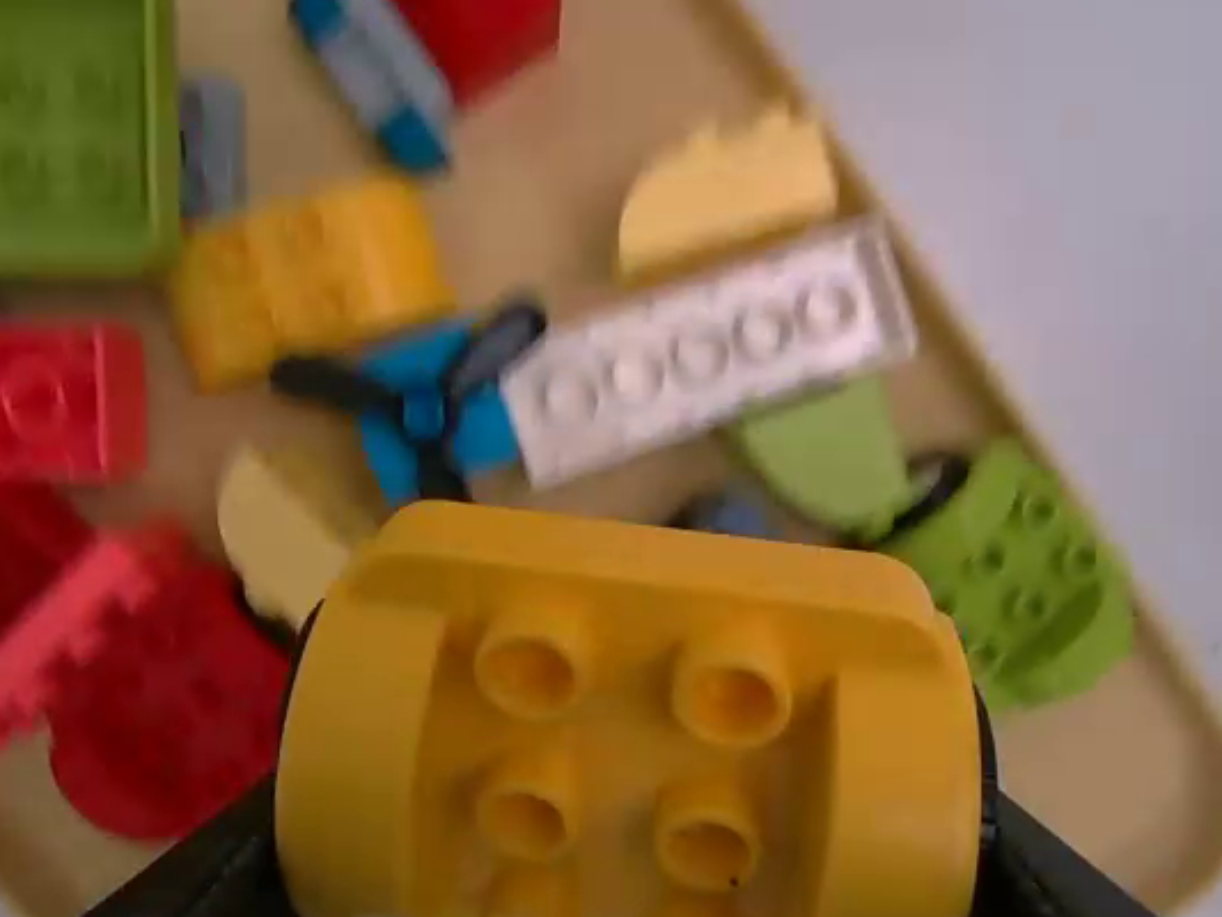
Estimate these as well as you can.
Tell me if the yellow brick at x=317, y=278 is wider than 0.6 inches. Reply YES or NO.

YES.

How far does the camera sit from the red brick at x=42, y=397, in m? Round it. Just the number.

0.19

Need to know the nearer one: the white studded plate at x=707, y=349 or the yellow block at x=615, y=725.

yellow block

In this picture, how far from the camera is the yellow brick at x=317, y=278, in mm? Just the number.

195

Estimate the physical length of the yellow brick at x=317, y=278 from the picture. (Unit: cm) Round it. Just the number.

6

